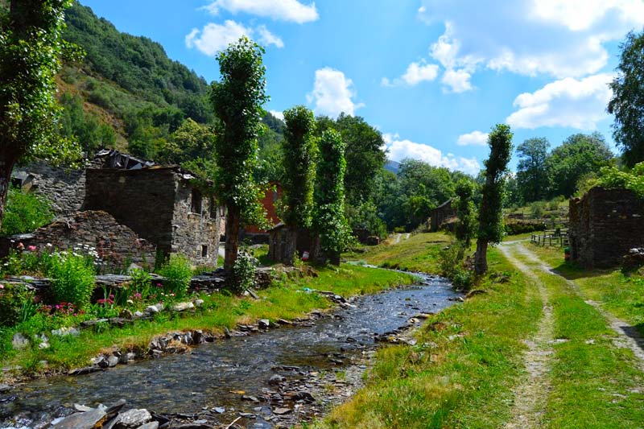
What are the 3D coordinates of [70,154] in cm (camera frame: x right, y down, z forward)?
(-803, -193, 1318)

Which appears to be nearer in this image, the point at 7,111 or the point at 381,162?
the point at 7,111

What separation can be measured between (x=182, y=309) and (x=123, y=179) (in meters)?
12.1

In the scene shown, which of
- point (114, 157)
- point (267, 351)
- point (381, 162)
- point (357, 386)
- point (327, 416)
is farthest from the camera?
point (381, 162)

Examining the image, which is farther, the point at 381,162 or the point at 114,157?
the point at 381,162

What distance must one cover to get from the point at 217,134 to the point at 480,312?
1480 centimetres

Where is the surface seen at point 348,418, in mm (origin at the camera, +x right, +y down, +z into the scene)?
(497, 3750, 7605)

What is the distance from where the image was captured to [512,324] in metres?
15.2

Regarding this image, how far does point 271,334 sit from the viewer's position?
54.4ft

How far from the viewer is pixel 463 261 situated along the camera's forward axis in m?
43.0

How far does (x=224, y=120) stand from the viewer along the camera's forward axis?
2073 cm

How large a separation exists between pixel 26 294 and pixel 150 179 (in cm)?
1336

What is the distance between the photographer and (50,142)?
13.0m

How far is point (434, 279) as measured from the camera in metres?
42.4

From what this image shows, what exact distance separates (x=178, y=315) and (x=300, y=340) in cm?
472

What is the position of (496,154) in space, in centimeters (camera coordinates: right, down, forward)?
(1359, -465, 3222)

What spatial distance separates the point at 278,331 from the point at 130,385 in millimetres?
7821

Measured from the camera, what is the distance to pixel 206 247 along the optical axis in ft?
95.2

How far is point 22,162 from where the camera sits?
1323 cm

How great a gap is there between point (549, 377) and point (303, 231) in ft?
99.1

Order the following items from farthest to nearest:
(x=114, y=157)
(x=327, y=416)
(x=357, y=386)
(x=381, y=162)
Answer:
(x=381, y=162)
(x=114, y=157)
(x=357, y=386)
(x=327, y=416)

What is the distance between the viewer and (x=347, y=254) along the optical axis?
64500mm

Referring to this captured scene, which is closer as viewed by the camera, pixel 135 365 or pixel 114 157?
pixel 135 365
